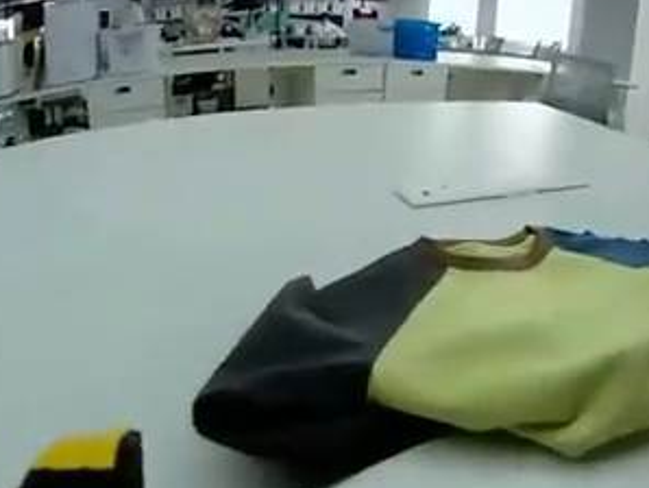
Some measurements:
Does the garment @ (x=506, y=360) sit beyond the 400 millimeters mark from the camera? No
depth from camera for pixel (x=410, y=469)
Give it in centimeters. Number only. 20.5
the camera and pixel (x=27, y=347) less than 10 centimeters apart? No
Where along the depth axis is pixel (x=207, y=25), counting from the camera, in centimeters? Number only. 513.1
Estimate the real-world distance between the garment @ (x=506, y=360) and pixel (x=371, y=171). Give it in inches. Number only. 16.3
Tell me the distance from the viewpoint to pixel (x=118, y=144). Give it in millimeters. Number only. 785
